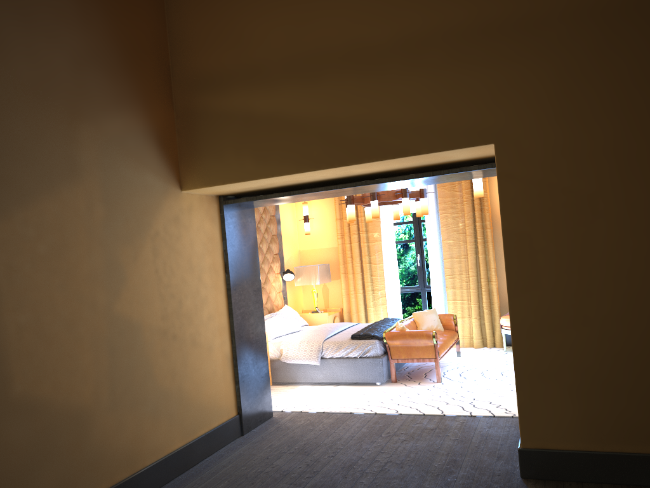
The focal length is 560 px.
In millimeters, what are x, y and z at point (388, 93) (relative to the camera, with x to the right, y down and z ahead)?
(448, -1137, 3952)

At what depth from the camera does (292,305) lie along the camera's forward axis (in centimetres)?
914

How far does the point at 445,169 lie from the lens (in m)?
4.73

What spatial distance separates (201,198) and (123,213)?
1.00 metres

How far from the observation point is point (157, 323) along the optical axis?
4218mm

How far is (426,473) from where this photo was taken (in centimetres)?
391

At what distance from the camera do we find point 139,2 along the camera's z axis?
4340 mm

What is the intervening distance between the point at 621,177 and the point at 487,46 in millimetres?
1192

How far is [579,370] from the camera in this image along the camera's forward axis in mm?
3548

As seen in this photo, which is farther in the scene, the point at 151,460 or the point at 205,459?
the point at 205,459

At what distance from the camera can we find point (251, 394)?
5.31 meters

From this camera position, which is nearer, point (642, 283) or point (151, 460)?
point (642, 283)

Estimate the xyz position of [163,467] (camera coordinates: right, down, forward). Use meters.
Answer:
(-1.18, 1.55, 4.12)

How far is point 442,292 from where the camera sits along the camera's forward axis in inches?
334

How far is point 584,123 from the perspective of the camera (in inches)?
137

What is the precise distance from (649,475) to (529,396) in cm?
80

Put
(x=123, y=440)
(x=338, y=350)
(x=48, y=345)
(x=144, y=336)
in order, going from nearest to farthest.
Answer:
1. (x=48, y=345)
2. (x=123, y=440)
3. (x=144, y=336)
4. (x=338, y=350)

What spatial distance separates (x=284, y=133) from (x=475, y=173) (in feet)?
5.06

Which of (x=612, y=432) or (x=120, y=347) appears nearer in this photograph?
(x=612, y=432)

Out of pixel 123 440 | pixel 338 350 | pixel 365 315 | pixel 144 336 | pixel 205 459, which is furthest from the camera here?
pixel 365 315

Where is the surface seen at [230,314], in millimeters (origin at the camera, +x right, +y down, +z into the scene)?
(-860, 538, 5135)

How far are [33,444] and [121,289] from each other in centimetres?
113

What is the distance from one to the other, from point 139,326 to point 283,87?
6.76 feet
